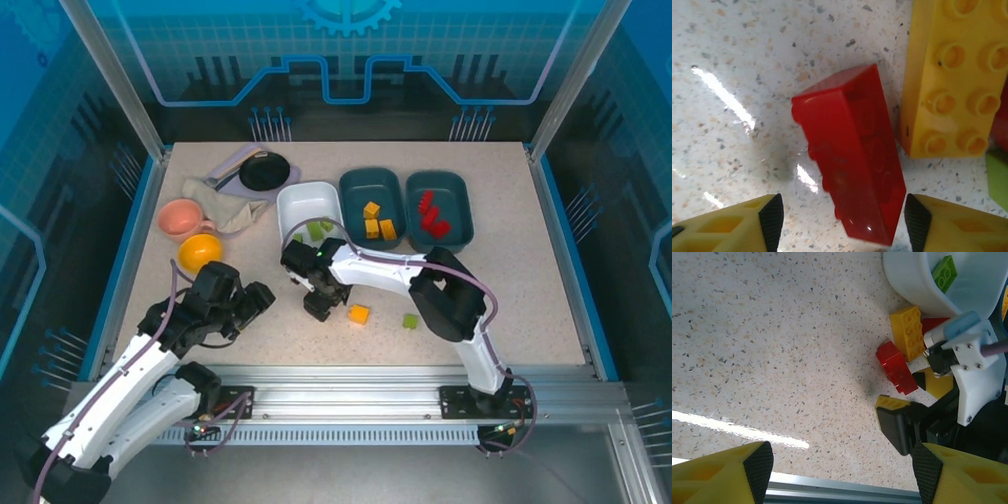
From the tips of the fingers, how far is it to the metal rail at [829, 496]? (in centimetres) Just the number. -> 21.5
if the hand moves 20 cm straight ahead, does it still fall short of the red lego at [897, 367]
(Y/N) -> N
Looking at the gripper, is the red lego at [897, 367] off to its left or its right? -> right
